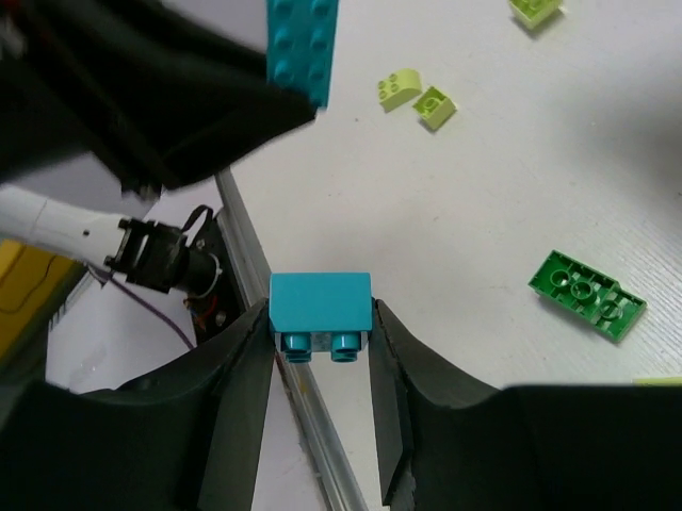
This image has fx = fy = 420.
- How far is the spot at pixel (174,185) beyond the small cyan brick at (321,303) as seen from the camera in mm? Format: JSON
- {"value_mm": 80}
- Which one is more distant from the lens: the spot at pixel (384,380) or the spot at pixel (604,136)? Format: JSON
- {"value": "spot at pixel (604,136)"}
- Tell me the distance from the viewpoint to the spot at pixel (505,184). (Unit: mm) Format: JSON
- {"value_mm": 376}
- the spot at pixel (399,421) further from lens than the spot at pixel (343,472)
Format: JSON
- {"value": false}
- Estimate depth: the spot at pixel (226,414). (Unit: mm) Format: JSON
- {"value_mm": 80}
